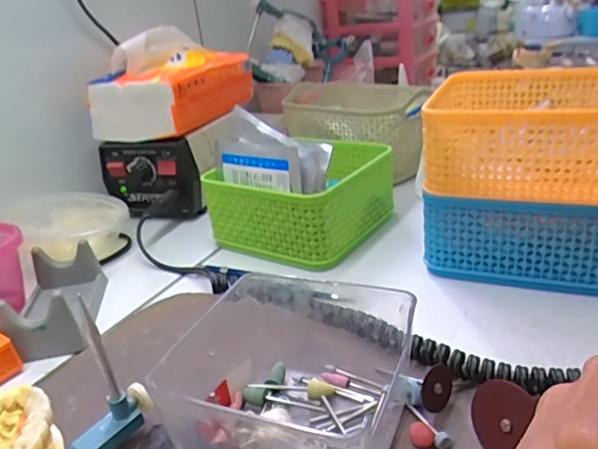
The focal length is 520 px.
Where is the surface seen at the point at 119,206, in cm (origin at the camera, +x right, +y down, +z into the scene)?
(-17.0, -1.7, 48.7)

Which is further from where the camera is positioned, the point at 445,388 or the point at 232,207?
the point at 232,207

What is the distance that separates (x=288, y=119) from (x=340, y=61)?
0.20 meters

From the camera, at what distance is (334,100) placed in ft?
2.22

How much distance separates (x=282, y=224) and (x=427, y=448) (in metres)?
0.21

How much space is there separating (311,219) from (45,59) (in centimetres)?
35.7

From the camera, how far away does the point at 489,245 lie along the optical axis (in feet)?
1.14

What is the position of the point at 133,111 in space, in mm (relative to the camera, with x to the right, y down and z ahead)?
(-158, -107, 493)

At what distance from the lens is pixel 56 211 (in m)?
0.49

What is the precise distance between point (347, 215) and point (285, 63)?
0.40m

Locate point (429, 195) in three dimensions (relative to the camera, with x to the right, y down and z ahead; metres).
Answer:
(0.089, -0.020, 0.353)

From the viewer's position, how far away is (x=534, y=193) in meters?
0.32

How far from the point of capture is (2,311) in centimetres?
33.2

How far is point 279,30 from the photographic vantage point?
0.75m

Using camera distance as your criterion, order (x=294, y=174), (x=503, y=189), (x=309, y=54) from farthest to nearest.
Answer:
(x=309, y=54)
(x=294, y=174)
(x=503, y=189)

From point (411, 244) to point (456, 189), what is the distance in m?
0.10

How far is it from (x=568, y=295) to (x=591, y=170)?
8.6 centimetres

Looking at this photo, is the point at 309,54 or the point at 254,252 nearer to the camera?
the point at 254,252

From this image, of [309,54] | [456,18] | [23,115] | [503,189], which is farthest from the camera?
[456,18]

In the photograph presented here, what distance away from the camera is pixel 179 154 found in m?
0.50

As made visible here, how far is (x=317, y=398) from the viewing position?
26.7 cm

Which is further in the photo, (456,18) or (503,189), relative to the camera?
(456,18)

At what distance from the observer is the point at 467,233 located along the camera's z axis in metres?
0.35
